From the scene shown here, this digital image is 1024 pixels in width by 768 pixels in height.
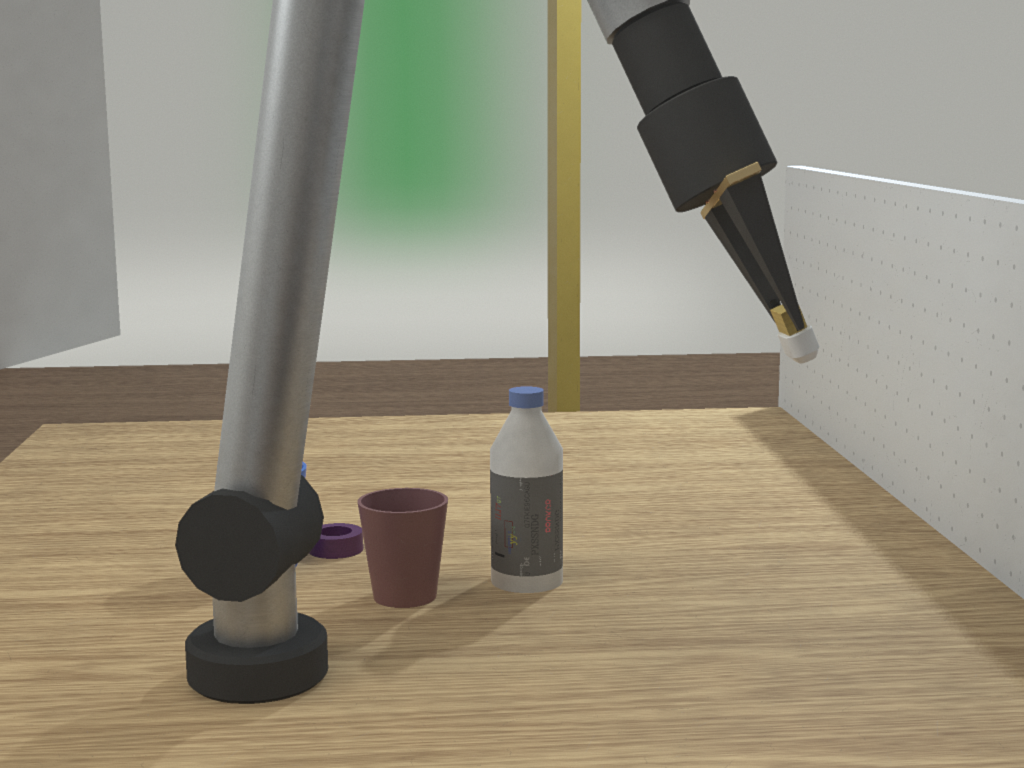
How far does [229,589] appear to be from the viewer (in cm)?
98.0

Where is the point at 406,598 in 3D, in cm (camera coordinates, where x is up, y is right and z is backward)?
(-18.0, -8.9, -117.4)

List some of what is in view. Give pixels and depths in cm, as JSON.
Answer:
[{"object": "plug", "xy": [795, 339], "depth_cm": 88.3}, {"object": "bottle", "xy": [526, 498], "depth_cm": 119.5}]

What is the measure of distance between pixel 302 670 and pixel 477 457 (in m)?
0.69

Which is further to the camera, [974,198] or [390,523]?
[974,198]

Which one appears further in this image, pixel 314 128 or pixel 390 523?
pixel 390 523

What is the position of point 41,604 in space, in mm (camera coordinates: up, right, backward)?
(-188, -401, -1191)

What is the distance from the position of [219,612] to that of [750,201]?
1.558 ft

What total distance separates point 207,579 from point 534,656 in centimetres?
25.8

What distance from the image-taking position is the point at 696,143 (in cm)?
87.2

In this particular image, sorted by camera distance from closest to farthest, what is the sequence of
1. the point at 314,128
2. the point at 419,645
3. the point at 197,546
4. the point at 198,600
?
the point at 314,128, the point at 197,546, the point at 419,645, the point at 198,600

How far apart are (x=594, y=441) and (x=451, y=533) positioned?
41.3cm

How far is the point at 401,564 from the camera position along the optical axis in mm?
1164

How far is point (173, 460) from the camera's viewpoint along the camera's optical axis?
1671 mm

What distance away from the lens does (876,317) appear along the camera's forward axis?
1.54 meters

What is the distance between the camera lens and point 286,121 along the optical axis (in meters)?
0.92

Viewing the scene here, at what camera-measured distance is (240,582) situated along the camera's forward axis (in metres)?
0.98

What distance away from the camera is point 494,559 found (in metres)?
1.22
